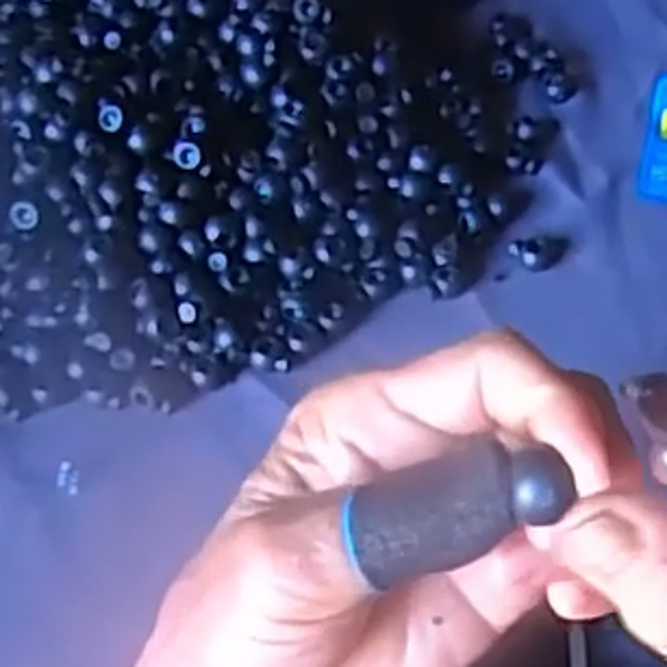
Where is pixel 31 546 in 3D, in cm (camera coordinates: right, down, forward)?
(-11.4, 8.1, 49.3)

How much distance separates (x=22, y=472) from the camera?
1.681 feet

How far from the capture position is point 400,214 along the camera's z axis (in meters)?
0.56

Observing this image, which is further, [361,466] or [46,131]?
[46,131]

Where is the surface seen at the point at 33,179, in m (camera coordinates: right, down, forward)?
(-0.128, -0.067, 0.545)

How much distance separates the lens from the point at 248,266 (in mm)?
545

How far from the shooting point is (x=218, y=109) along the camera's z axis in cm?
57.3

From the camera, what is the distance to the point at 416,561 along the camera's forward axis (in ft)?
0.80

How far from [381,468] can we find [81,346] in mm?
293

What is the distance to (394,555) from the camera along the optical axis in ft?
0.80

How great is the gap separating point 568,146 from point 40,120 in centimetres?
25.3

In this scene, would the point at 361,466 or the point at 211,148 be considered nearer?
the point at 361,466

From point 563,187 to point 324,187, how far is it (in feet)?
0.39

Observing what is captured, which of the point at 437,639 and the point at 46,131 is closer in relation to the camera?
the point at 437,639

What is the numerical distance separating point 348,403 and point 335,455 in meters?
0.01

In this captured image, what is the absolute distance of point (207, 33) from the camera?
59.0 cm

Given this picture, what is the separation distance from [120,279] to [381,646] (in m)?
0.29

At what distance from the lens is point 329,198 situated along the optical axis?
56.2cm

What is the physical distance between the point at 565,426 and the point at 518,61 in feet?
1.46

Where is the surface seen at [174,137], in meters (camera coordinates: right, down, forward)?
(-0.070, -0.087, 0.554)

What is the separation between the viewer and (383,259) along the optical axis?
55.1cm
